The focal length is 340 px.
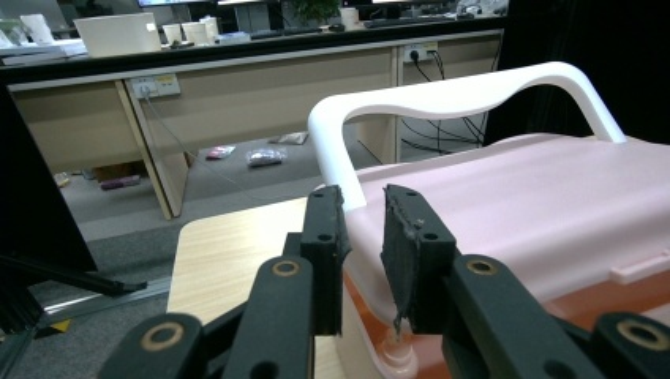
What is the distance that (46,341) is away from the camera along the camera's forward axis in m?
1.075

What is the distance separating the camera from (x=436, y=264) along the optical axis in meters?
0.075

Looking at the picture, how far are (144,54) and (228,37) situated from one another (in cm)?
52.8

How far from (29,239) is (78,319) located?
30.8 centimetres

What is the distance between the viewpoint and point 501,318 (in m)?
0.056

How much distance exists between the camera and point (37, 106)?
4.255 ft

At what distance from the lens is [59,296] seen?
1220 millimetres

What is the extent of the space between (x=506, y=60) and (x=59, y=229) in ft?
5.611

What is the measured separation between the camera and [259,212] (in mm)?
505

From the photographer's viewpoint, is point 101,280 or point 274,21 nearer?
point 101,280

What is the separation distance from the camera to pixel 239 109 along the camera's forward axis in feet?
4.980

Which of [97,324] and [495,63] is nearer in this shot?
[97,324]

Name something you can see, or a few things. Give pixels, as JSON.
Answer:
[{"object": "handle", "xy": [465, 98]}]

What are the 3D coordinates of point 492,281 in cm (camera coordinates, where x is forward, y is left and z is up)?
(6.5, -3.0, -1.7)

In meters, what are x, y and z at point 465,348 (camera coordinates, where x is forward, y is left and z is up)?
(0.070, -0.027, -0.033)

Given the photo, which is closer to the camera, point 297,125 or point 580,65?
point 580,65

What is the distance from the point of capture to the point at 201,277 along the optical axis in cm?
39.3

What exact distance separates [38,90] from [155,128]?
40.5 cm
